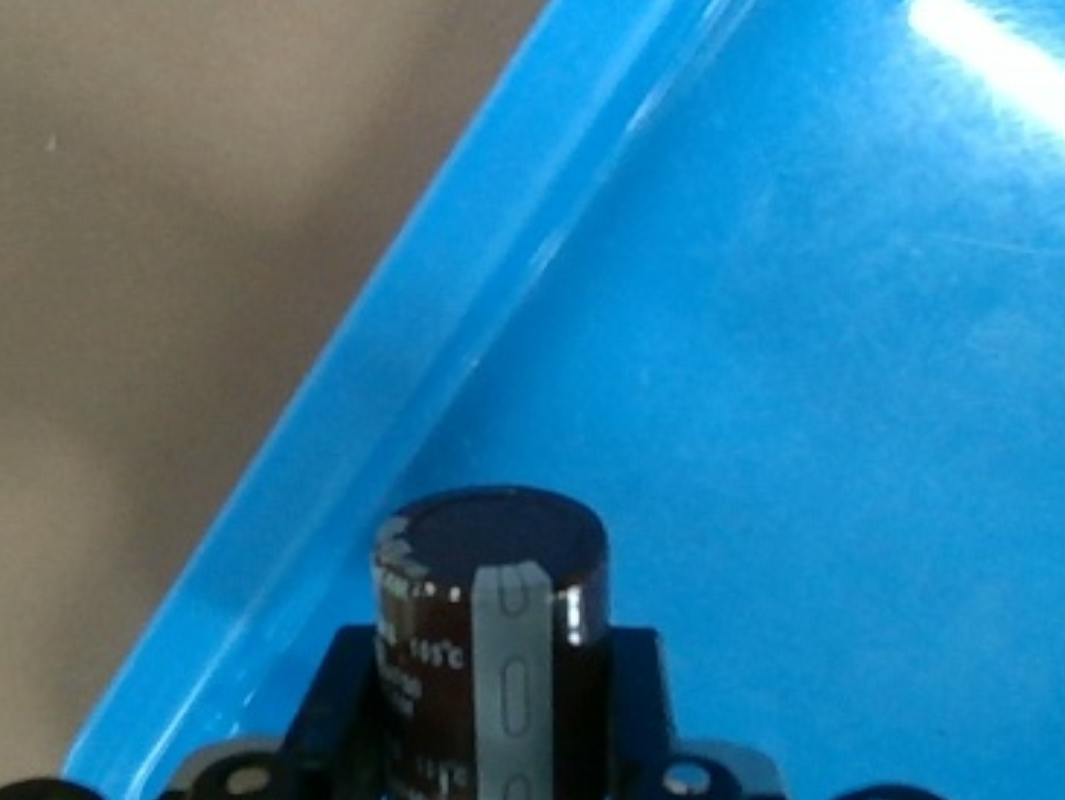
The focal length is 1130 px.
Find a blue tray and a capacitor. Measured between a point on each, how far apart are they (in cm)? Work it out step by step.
Blue tray: pixel (958, 222), depth ≈ 18.3 cm
Capacitor: pixel (487, 571), depth ≈ 13.3 cm
Offset in the image plane ≈ 8.6 cm
Depth offset = 18.3 - 13.3 = 5.0 cm
Total distance = √(offset in the image plane² + depth offset²) = √(8.6² + 5.0²) = 9.9 cm
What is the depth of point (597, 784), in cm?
14.2
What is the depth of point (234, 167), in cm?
18.3
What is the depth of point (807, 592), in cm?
20.7
